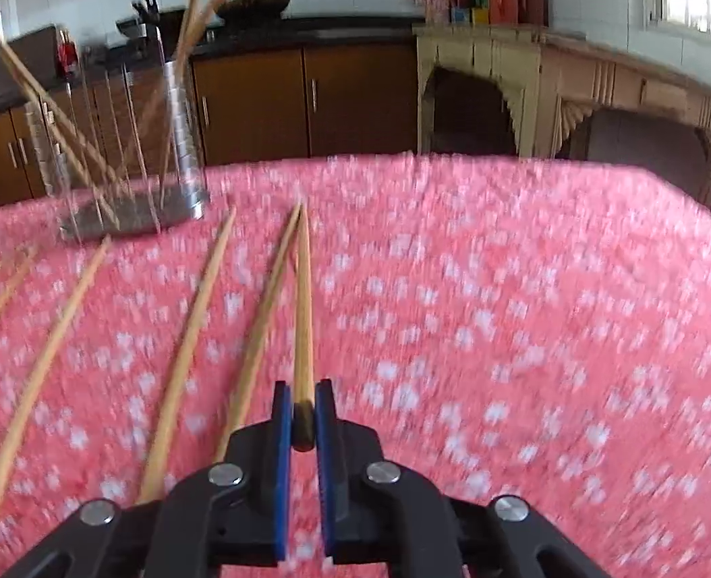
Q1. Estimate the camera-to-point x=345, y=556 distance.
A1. around 6 cm

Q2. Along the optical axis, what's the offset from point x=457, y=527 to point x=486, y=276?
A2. around 19 cm

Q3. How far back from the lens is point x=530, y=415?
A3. around 17 cm

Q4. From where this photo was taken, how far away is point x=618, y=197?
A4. around 41 cm

